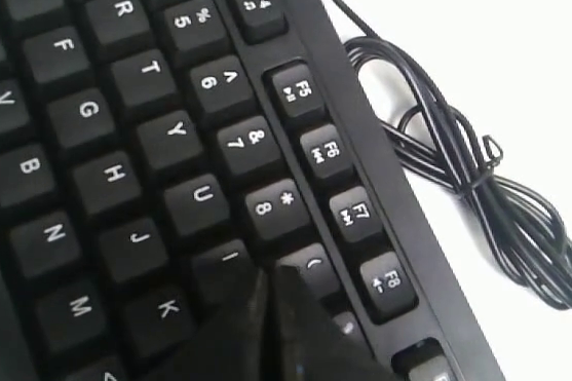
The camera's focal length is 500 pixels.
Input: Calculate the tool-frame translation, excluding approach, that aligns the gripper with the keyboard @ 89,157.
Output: It's 47mm to the left and 34mm up in the gripper's frame.
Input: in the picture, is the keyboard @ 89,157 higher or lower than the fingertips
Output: The keyboard @ 89,157 is higher in the picture.
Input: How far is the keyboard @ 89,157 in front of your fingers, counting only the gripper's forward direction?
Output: Something like 28mm.
